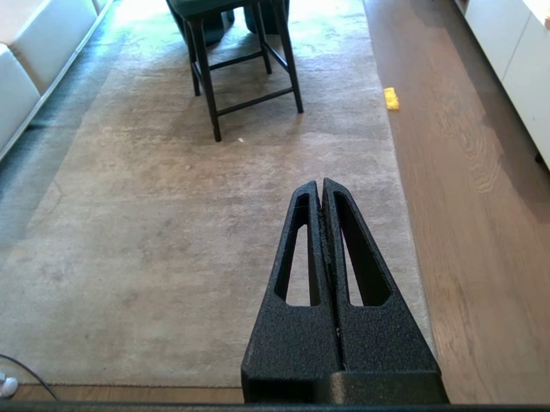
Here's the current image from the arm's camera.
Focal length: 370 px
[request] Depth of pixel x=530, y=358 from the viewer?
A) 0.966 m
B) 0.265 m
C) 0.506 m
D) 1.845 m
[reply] A
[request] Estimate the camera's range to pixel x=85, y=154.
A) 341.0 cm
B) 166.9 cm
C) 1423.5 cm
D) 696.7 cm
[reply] B
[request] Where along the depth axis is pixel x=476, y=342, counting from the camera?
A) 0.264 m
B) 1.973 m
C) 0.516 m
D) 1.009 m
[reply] D
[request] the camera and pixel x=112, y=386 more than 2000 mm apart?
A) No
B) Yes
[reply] A
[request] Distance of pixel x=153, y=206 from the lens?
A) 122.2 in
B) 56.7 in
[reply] B
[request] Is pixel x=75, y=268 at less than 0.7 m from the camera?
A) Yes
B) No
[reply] B
